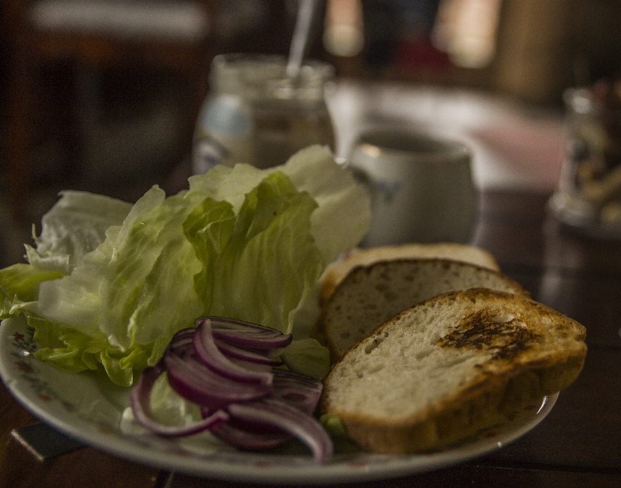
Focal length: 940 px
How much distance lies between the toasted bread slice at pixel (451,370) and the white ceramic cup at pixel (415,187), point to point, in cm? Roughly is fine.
Approx. 22 centimetres.
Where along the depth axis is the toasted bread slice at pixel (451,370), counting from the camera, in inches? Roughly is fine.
Approx. 15 inches.
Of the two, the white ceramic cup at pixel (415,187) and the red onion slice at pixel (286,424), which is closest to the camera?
The red onion slice.
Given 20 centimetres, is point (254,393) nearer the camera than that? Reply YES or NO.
NO.
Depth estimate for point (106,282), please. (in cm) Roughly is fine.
Approx. 41 centimetres.
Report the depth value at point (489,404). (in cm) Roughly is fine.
Approx. 37 centimetres.
